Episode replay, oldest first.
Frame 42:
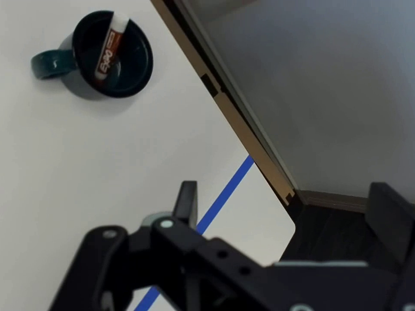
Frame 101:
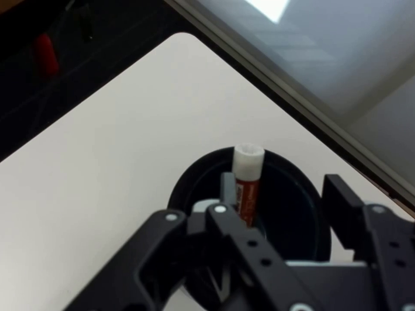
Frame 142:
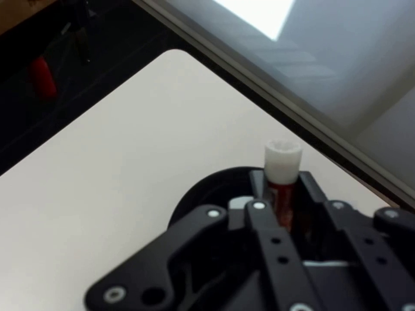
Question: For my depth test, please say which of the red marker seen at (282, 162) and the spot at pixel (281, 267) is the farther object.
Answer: red marker seen at (282, 162)

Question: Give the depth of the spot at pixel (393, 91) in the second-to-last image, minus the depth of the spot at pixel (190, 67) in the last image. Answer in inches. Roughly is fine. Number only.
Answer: 25

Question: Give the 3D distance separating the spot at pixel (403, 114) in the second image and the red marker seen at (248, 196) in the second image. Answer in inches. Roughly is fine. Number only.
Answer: 40

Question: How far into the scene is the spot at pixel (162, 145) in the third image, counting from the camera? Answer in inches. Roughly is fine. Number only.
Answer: 12

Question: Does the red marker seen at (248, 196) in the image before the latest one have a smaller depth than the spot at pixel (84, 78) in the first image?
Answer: Yep.

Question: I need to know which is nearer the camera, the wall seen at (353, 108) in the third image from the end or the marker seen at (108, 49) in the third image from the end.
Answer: marker

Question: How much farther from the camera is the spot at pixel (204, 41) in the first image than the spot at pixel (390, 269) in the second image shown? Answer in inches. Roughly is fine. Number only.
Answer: 55

